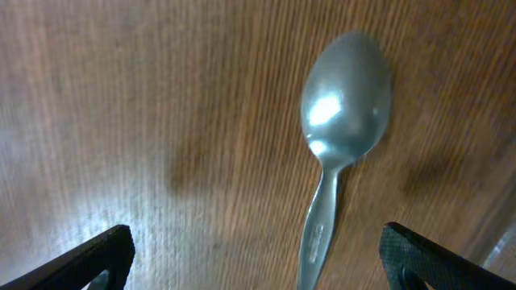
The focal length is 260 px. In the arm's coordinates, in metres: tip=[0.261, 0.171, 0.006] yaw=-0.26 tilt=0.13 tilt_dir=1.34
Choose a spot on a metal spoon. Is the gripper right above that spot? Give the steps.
Metal spoon: at (347, 101)
Where the gripper would land: (256, 210)
Gap right in the image ≈ 0.032 m
Gap up in the image ≈ 0.048 m
Image right, in the arm's axes = (cos(yaw), sin(yaw)) = (cos(-0.26), sin(-0.26)) = (0.966, -0.257)
Image up, in the arm's axes = (-sin(yaw), cos(yaw)) = (0.257, 0.966)
Move = gap right × image right + gap up × image up = 0.032 × (0.966, -0.257) + 0.048 × (0.257, 0.966) = (0.043, 0.038) m
Target = tip + move = (0.261, 0.171) + (0.043, 0.038) = (0.304, 0.209) m
Length of the move = √(0.043² + 0.038²) = 0.057 m
Lined up (within 0.02 m)? 0.057 ≥ 0.02, so no
